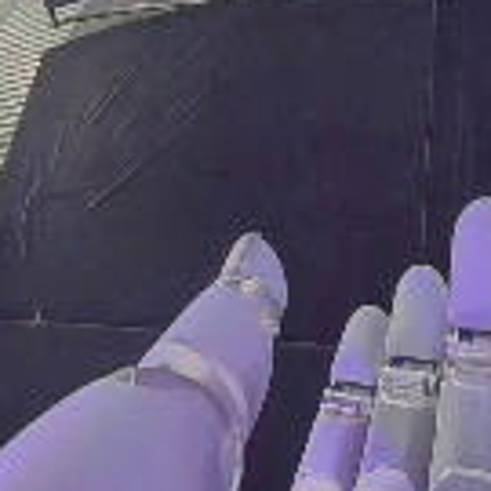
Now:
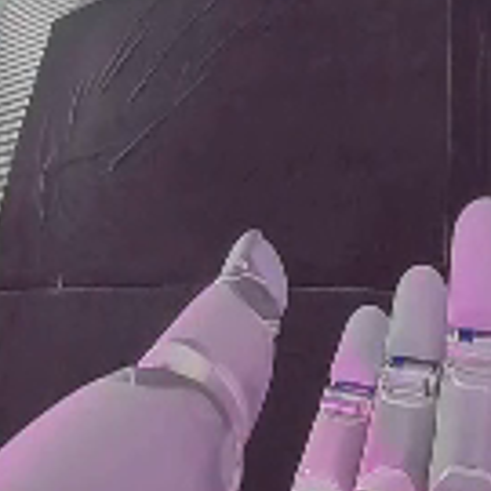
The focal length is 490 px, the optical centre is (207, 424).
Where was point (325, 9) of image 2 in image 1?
[311, 61]
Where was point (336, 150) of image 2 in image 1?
[315, 204]
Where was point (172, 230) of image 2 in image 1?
[151, 272]
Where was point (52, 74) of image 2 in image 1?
[41, 104]
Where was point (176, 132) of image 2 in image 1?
[159, 174]
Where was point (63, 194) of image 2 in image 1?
[45, 226]
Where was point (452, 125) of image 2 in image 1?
[430, 185]
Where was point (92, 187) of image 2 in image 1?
[74, 221]
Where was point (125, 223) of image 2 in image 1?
[105, 261]
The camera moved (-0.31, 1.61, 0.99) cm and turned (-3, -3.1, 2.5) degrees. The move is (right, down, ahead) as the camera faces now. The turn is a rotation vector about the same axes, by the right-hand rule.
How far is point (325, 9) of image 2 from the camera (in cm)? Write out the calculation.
In image 1: (311, 61)
Lens distortion: too large to triangulate
Depth by eye ≈ 83.6 cm
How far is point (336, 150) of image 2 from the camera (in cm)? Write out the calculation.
In image 1: (315, 204)
Lens distortion: too large to triangulate
Depth by eye ≈ 75.5 cm
